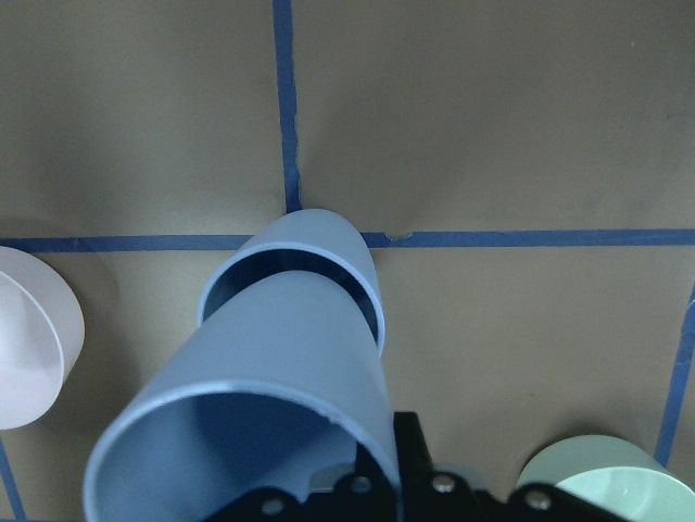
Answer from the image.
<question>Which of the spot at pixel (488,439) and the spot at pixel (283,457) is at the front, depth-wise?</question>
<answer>the spot at pixel (283,457)</answer>
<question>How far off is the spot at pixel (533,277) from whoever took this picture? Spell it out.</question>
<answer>twelve inches</answer>
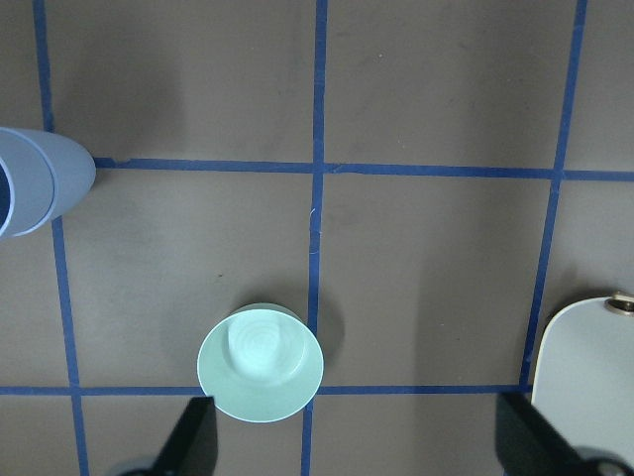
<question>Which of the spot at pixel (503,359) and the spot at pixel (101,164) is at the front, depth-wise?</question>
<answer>the spot at pixel (101,164)</answer>
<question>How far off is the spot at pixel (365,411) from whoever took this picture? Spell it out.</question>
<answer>twenty inches</answer>
